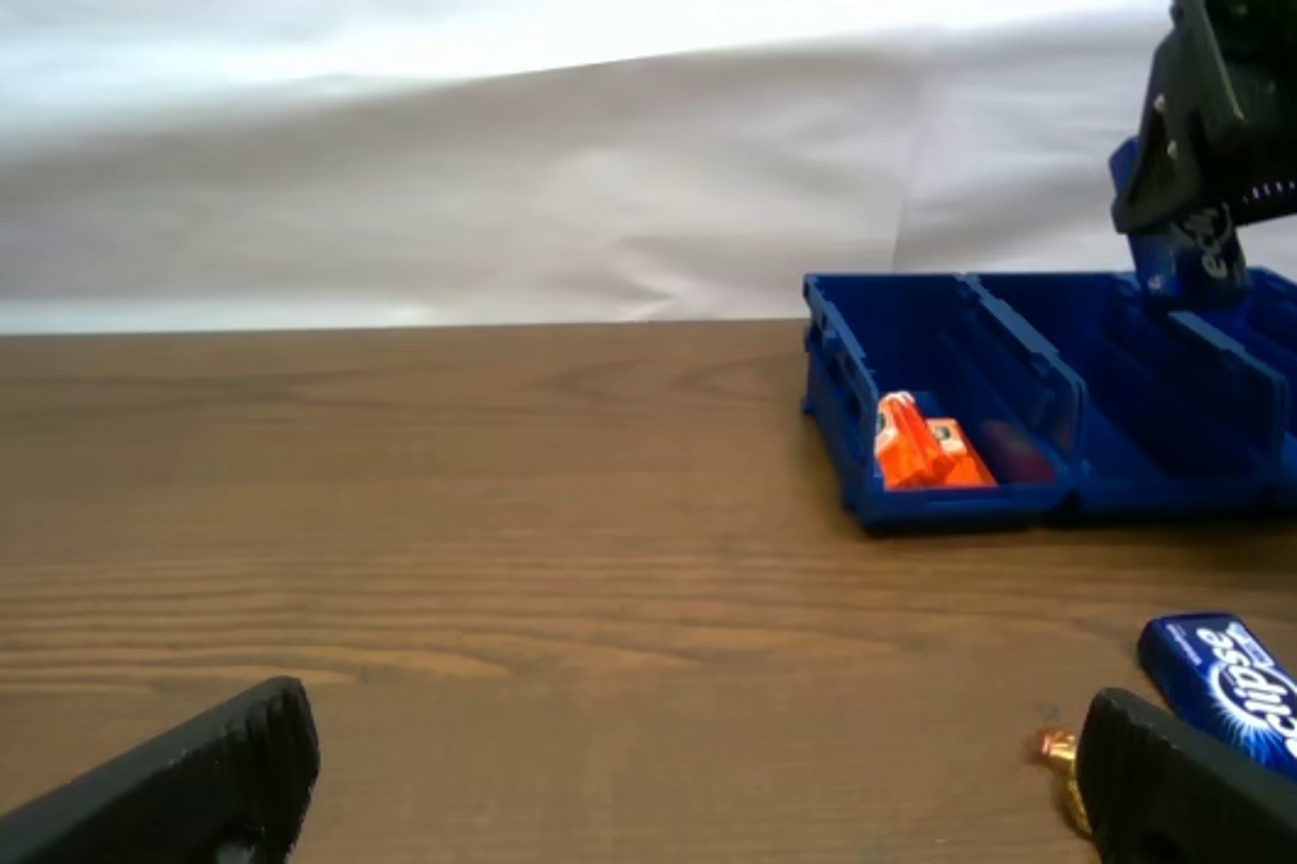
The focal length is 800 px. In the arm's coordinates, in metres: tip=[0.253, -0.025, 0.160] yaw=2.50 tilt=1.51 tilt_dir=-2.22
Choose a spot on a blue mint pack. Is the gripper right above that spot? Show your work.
Blue mint pack: pixel (1222, 681)
Where the gripper would land: below the image
Gap right in the image ≈ 0.191 m
Gap up in the image ≈ 0.148 m
Image right, in the arm's axes = (cos(yaw), sin(yaw)) = (cos(2.50), sin(2.50)) = (-0.801, 0.598)
Image up, in the arm's axes = (-sin(yaw), cos(yaw)) = (-0.598, -0.801)
Move = gap right × image right + gap up × image up = 0.191 × (-0.801, 0.598) + 0.148 × (-0.598, -0.801) = (-0.241, -0.004) m
Goal = tip + move = (0.253, -0.025) + (-0.241, -0.004) = (0.012, -0.029) m
Length of the move = √((-0.241)² + (-0.004)²) = 0.241 m
Lined up (within 0.02 m)? 0.241 ≥ 0.02, so no
